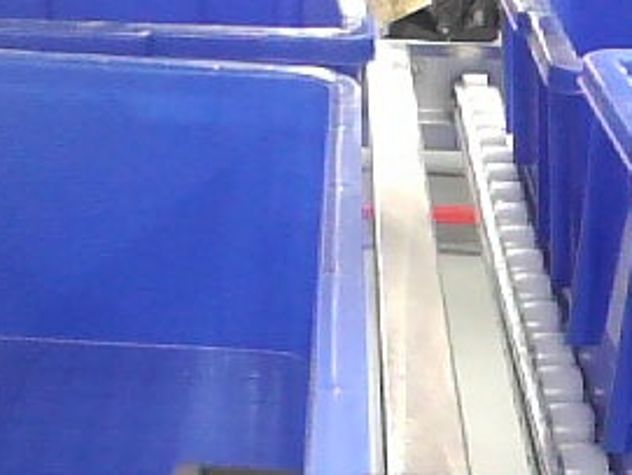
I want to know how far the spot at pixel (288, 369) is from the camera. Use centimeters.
60.7
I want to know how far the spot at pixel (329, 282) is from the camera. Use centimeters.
37.8
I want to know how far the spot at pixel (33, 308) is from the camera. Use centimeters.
61.0
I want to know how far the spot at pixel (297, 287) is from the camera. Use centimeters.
60.2
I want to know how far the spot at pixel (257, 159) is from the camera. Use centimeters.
57.2
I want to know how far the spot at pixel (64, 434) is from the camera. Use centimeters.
55.0
